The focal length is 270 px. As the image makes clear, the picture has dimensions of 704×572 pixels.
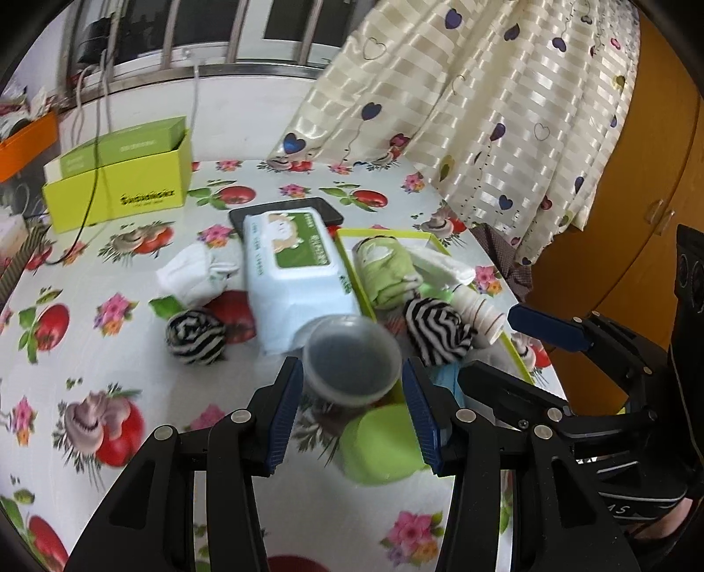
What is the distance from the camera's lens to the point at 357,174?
22.30 inches

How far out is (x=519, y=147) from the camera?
22.33 inches

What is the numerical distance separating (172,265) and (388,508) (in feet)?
0.941

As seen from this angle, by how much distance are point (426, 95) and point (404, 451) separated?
59.1cm

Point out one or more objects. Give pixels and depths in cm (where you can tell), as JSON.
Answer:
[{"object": "clear tub", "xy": [353, 360]}, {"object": "worktop", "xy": [185, 396], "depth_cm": 18.3}, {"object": "white sock", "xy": [194, 275], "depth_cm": 21.9}, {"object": "phone", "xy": [330, 211], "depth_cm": 40.7}, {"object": "green lid", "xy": [382, 445], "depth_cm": 14.4}, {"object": "wipes pack", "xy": [295, 269], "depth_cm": 22.2}]

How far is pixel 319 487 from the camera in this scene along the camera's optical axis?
165 millimetres

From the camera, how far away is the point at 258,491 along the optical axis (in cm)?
15.1

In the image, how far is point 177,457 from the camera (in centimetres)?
5.6

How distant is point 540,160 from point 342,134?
0.567 meters

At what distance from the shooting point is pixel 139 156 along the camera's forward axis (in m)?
0.255

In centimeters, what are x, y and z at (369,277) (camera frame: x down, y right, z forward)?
(-1.8, 2.0, 27.6)

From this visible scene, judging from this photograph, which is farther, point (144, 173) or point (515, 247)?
point (515, 247)

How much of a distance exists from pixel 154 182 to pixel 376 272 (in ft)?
1.144

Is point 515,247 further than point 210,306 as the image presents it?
Yes

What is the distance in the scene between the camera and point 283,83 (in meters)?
0.395

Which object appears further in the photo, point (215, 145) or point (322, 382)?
point (215, 145)

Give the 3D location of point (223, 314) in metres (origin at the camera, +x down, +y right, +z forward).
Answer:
(0.019, -0.125, 0.247)

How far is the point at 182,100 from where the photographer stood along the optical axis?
345mm
